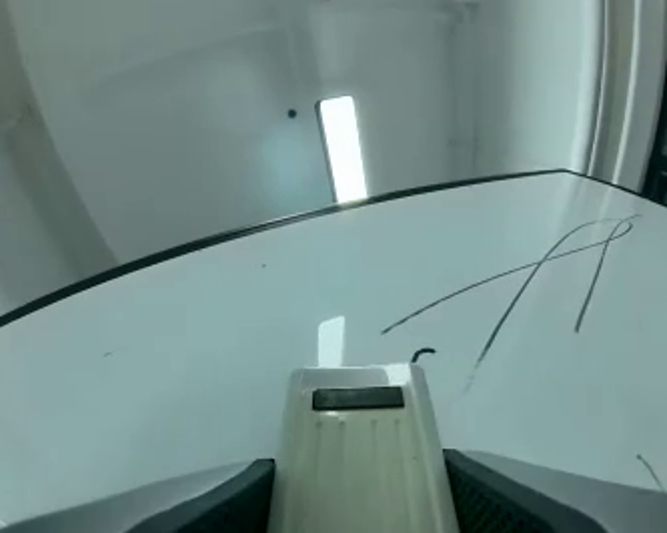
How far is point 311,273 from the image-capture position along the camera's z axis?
252 mm

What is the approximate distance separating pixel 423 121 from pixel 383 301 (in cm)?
245.6

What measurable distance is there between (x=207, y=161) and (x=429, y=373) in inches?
77.00

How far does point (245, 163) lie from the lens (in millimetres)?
1891

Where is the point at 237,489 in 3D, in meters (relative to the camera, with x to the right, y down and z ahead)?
(-0.030, 0.066, 0.073)

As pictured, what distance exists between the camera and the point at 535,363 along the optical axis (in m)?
0.143

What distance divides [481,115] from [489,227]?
2.387 metres

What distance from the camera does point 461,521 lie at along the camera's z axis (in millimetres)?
72

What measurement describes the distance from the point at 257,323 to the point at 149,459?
106 millimetres

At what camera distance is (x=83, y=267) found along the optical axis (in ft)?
5.257

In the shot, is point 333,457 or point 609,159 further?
point 609,159

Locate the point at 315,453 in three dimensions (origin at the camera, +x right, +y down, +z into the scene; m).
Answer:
(-0.007, 0.063, 0.090)

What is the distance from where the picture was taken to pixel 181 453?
0.113 metres

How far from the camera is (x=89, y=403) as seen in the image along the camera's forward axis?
0.140 metres

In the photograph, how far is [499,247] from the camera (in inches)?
10.93

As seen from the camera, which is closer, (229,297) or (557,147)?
(229,297)

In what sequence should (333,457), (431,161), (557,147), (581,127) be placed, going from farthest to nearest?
1. (431,161)
2. (557,147)
3. (581,127)
4. (333,457)

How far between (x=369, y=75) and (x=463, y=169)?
119.2 centimetres

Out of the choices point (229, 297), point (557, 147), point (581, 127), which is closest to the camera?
point (229, 297)

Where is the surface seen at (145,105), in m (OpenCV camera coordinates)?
(-1.031, -0.919, 1.480)

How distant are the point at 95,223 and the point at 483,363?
208.0 cm

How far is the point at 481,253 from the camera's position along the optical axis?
0.877ft

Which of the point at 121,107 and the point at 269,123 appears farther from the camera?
the point at 269,123
